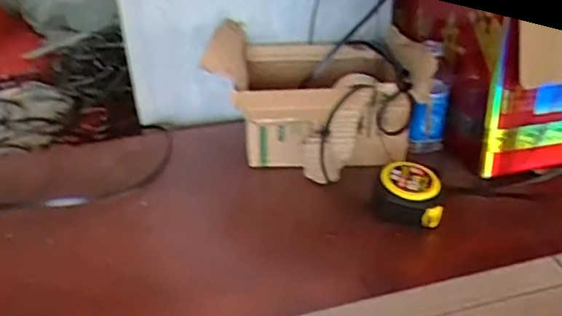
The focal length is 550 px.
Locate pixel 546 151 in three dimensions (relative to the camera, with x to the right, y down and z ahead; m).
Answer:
(0.356, -0.009, 0.741)

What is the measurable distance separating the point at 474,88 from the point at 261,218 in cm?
35.6

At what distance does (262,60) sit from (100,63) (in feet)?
5.414

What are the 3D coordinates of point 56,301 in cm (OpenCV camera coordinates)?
(-23.3, 14.8, 57.4)

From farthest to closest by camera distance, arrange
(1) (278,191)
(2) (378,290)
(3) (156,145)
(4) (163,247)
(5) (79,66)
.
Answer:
(5) (79,66) > (3) (156,145) > (1) (278,191) > (4) (163,247) > (2) (378,290)

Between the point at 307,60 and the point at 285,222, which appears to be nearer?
the point at 285,222

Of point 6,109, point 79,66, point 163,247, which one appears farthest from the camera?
point 79,66

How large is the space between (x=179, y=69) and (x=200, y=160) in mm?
185

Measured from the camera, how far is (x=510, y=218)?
0.677 metres

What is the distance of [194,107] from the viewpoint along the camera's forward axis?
90.2 cm

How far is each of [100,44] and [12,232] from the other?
197.5 centimetres

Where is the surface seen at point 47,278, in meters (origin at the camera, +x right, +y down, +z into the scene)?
(-0.252, 0.130, 0.597)

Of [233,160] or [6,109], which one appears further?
[6,109]

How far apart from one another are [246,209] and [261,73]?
1.085 feet

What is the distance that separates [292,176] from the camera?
76.2 centimetres

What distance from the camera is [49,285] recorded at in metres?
0.589

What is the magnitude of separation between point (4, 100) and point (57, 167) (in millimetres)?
1507

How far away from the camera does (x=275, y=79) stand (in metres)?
0.935

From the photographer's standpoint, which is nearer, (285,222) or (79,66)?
(285,222)

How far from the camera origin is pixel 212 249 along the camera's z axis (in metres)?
0.636

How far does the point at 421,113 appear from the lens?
75.7 centimetres

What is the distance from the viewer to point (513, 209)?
69.4 cm

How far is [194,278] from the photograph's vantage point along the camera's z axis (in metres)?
0.605
